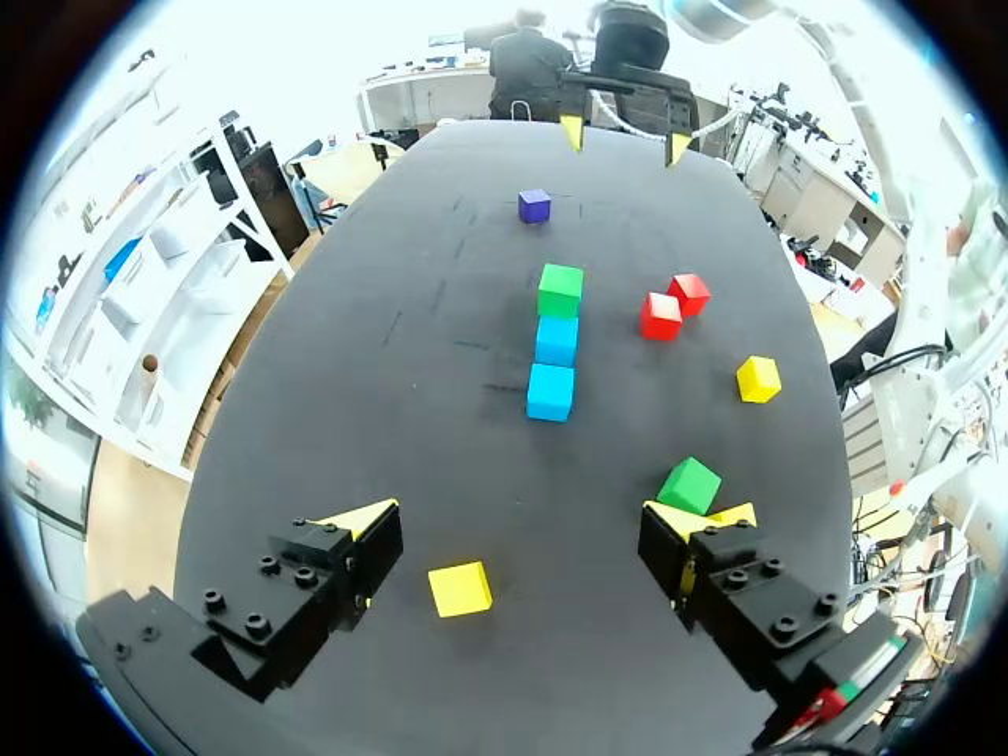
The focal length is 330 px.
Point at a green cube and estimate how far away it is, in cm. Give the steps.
Pixel: (561, 282)
Opposite edges: (539, 289), (581, 293)
Apparent size = sqrt((581 - 539)^2 + (293 - 289)^2) = 42 px
Real size ≈ 3.1 cm
Depth = focal length * real size / apparent size = 330 * 3.1 / 42 = 24.4 cm
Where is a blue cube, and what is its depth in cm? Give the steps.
Pixel: (552, 385)
Opposite edges: (547, 419), (554, 366)
Apparent size = sqrt((554 - 547)^2 + (419 - 366)^2) = 53 px
Real size ≈ 3.8 cm
Depth = focal length * real size / apparent size = 330 * 3.8 / 53 = 23.7 cm
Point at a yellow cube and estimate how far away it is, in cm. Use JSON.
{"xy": [460, 589], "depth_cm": 16.5}
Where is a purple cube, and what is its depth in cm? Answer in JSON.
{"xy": [533, 203], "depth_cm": 34.2}
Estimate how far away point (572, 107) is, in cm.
22.9
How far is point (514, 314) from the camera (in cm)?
29.7
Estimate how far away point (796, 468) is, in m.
0.22
